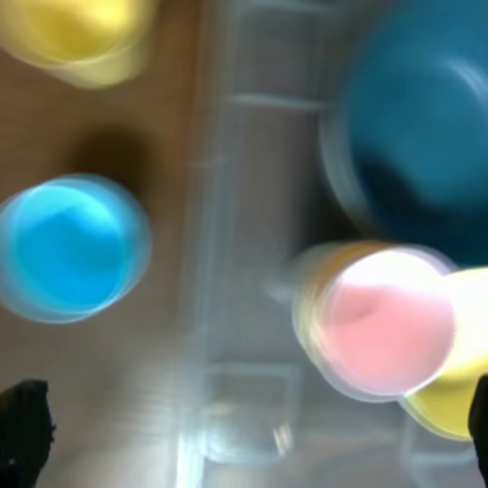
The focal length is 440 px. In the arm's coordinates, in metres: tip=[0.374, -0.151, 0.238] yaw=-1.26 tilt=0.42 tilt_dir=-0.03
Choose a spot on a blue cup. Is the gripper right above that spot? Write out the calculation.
Blue cup: pixel (65, 247)
Going straight down, the gripper lands at: (201, 268)
Gap right in the image ~ -0.098 m
Gap up in the image ~ 0.016 m
Image right, in the arm's axes = (cos(yaw), sin(yaw)) = (cos(-1.26), sin(-1.26)) = (0.306, -0.952)
Image up, in the arm's axes = (-sin(yaw), cos(yaw)) = (0.952, 0.306)
Move = gap right * image right + gap up * image up = -0.098 * (0.306, -0.952) + 0.016 * (0.952, 0.306) = (-0.015, 0.098) m
Target = tip + move = (0.374, -0.151) + (-0.015, 0.098) = (0.359, -0.053) m
Length of the move = sqrt((-0.015)**2 + 0.098**2) = 0.099 m
Lined up (within 0.02 m)? 0.099 >= 0.02, so no
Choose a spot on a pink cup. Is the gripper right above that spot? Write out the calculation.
Pink cup: pixel (384, 319)
Going straight down, the gripper lands at: (201, 268)
Gap right in the image ~ 0.088 m
Gap up in the image ~ -0.011 m
Image right, in the arm's axes = (cos(yaw), sin(yaw)) = (cos(-1.26), sin(-1.26)) = (0.306, -0.952)
Image up, in the arm's axes = (-sin(yaw), cos(yaw)) = (0.952, 0.306)
Move = gap right * image right + gap up * image up = 0.088 * (0.306, -0.952) + (-0.011) * (0.952, 0.306) = (0.016, -0.087) m
Target = tip + move = (0.374, -0.151) + (0.016, -0.087) = (0.390, -0.238) m
Length of the move = sqrt(0.016**2 + (-0.087)**2) = 0.088 m
Lined up (within 0.02 m)? 0.088 >= 0.02, so no
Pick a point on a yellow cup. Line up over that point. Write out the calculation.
Yellow cup: pixel (65, 27)
Going straight down, the gripper lands at: (201, 268)
Gap right in the image ~ -0.085 m
Gap up in the image ~ 0.151 m
Image right, in the arm's axes = (cos(yaw), sin(yaw)) = (cos(-1.26), sin(-1.26)) = (0.306, -0.952)
Image up, in the arm's axes = (-sin(yaw), cos(yaw)) = (0.952, 0.306)
Move = gap right * image right + gap up * image up = -0.085 * (0.306, -0.952) + 0.151 * (0.952, 0.306) = (0.118, 0.127) m
Target = tip + move = (0.374, -0.151) + (0.118, 0.127) = (0.492, -0.024) m
Length of the move = sqrt(0.118**2 + 0.127**2) = 0.173 m
Lined up already (within 0.02 m)? 0.173 >= 0.02, so no
